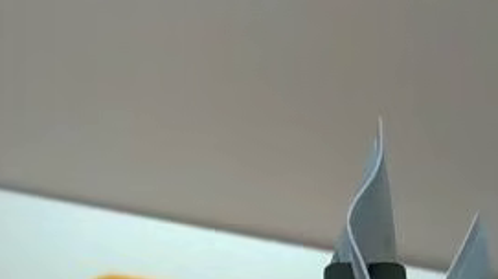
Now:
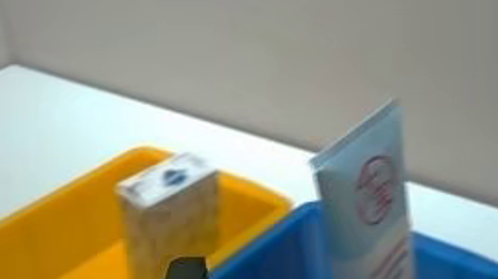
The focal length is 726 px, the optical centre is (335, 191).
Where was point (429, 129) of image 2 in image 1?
[435, 207]
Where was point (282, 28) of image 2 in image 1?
[247, 109]
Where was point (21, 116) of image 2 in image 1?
out of view
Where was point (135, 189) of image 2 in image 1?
out of view
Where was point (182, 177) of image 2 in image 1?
out of view
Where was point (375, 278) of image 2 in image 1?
out of view
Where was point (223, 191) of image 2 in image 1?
out of view
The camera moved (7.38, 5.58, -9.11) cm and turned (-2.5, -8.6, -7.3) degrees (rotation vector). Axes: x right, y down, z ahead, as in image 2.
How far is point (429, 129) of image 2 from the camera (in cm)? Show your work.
Same point in image 1: (435, 207)
Lens distortion: small
Without the rotation = (435, 207) rotated by (2.5, 8.6, 7.3) degrees = (548, 195)
Shift in x = 548 - 429 = 119 px
Pixels from centre = 548 - 335 = 213 px
Depth = (focal length · move right - pixels from centre · move ahead) / shift = (726 · 7.38 - 213 · (-9.11)) / 119 = (5357.88 - (-1940.43)) / 119 = 7298.31 / 119 = 61.3 cm
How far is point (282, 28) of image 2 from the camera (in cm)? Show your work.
Same point in image 1: (247, 109)
Lens distortion: small
Without the rotation = (247, 109) rotated by (2.5, 8.6, 7.3) degrees = (369, 74)
Shift in x = 369 - 282 = 87 px
Pixels from centre = 369 - 335 = 34 px
Depth = (focal length · move right - pixels from centre · move ahead) / shift = (726 · 7.38 - 34 · (-9.11)) / 87 = (5357.88 - (-309.74)) / 87 = 5667.62 / 87 = 65.1 cm
